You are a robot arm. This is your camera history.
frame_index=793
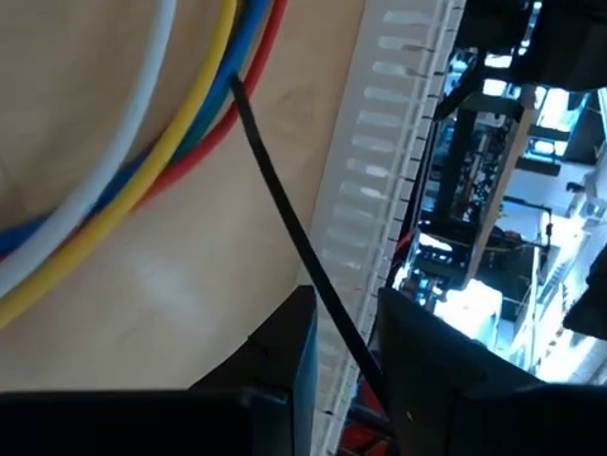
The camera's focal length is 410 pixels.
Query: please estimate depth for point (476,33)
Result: about 43.4 cm
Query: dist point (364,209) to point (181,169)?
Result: about 14.7 cm
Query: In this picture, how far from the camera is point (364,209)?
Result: about 24.9 cm
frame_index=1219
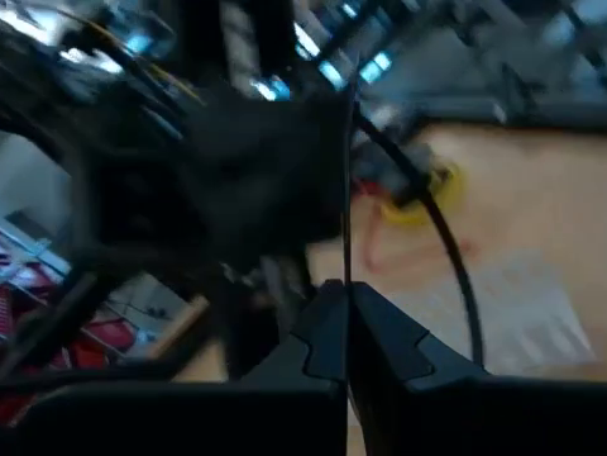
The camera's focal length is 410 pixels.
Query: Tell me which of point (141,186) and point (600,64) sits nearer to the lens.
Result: point (141,186)
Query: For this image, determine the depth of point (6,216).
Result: about 350.2 cm
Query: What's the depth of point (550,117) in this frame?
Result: about 33.8 cm
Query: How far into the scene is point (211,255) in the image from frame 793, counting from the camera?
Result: about 16.9 cm
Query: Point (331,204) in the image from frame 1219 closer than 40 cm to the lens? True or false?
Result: true
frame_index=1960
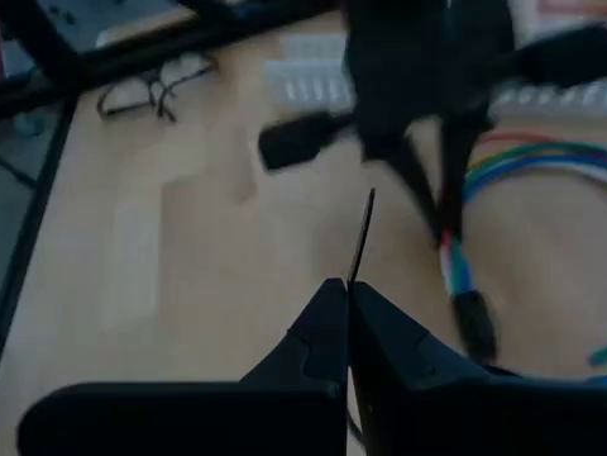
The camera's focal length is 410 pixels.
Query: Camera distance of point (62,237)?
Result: about 36.4 cm
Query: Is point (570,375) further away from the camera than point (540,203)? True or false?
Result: false
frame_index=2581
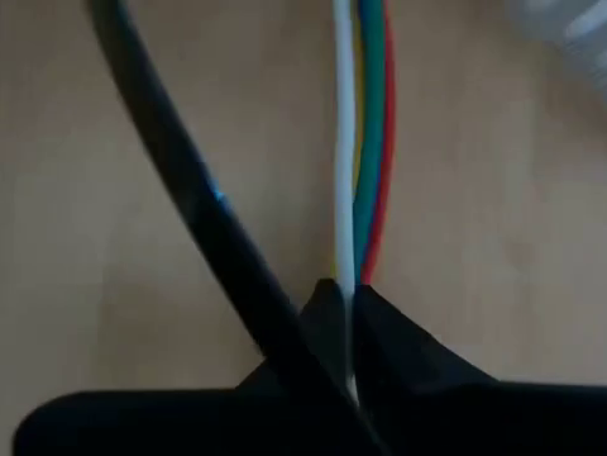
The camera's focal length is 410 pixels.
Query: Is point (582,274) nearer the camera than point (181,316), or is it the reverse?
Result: point (181,316)
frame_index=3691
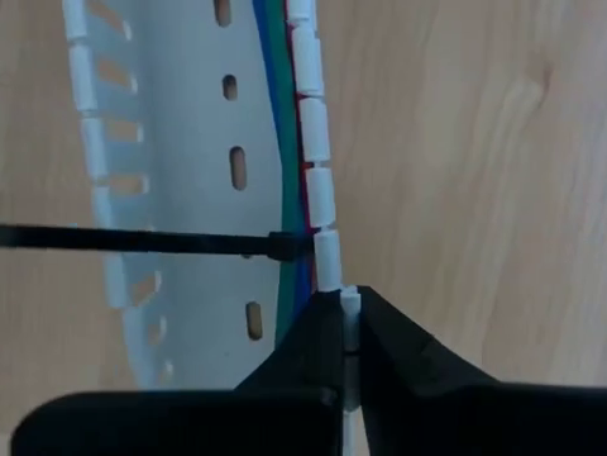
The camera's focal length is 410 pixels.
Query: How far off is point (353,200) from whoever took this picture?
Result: about 14.6 cm
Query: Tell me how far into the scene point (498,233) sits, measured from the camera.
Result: about 15.0 cm
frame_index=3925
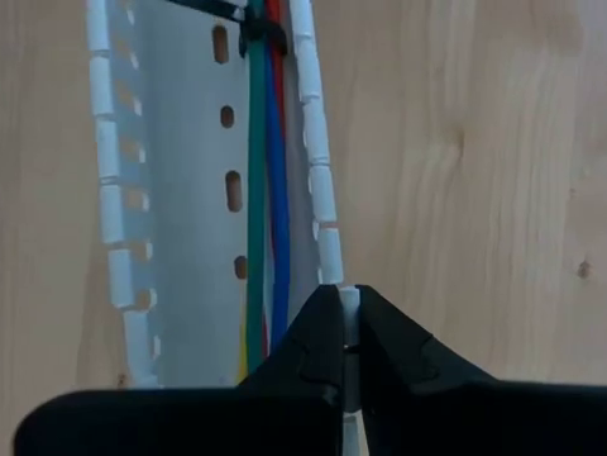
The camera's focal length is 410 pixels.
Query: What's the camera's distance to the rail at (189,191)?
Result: about 14.2 cm
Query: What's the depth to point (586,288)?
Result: about 16.5 cm
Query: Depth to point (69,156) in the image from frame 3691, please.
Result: about 14.0 cm
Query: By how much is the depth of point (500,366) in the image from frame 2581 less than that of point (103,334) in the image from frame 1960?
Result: 15.1 cm
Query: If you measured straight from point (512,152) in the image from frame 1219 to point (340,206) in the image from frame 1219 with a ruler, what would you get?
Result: about 27.3 cm
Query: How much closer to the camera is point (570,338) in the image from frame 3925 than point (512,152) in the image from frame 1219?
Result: 21.3 cm
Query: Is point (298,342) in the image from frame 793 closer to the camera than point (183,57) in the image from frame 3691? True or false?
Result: true
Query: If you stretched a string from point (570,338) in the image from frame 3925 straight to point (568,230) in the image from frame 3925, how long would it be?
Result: about 4.3 cm
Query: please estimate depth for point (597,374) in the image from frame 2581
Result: about 14.3 cm
